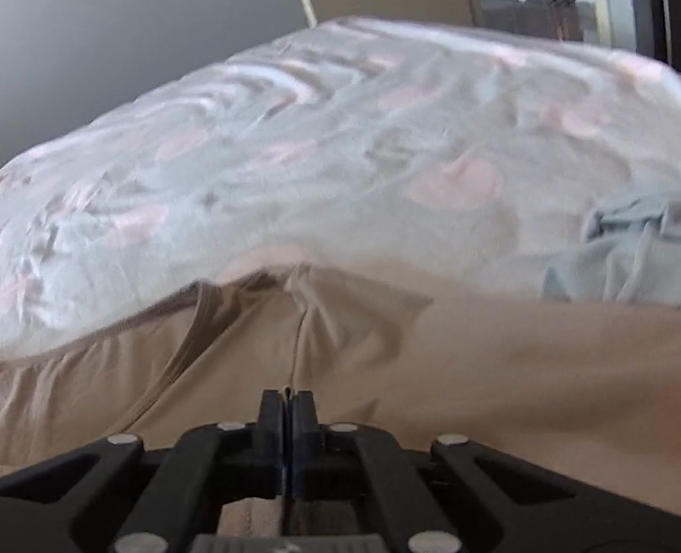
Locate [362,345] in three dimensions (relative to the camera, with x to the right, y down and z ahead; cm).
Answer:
(1.1, 3.4, 24.3)

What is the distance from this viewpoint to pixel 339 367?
237 mm

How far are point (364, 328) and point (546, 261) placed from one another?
0.110 metres

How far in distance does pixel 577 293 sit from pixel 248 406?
0.158m

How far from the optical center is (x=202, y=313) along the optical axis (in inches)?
10.79

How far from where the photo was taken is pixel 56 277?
40.2cm

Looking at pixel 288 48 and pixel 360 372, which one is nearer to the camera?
pixel 360 372

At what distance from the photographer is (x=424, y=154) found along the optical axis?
39.1cm

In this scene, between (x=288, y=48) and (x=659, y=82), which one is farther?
(x=288, y=48)

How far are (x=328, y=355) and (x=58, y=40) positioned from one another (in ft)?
5.731

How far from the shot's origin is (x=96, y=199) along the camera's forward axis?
0.519 metres

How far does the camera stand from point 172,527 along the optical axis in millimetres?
59

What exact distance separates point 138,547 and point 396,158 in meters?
0.376

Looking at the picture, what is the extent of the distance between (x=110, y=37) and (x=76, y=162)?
1.091 metres

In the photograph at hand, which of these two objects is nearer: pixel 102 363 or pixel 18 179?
pixel 102 363

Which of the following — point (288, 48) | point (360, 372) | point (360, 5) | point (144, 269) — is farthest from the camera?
point (360, 5)

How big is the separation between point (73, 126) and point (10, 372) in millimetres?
1568

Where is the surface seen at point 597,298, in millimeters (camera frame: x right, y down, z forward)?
(101, 8, 178)

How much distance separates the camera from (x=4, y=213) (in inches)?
24.78

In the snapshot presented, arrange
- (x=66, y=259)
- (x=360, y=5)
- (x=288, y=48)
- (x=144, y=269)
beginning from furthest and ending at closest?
(x=360, y=5) > (x=288, y=48) > (x=66, y=259) > (x=144, y=269)

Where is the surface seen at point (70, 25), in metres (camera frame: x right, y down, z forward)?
(-0.919, -0.893, 1.405)

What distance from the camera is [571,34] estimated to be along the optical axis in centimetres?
249.3

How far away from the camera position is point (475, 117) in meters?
0.425
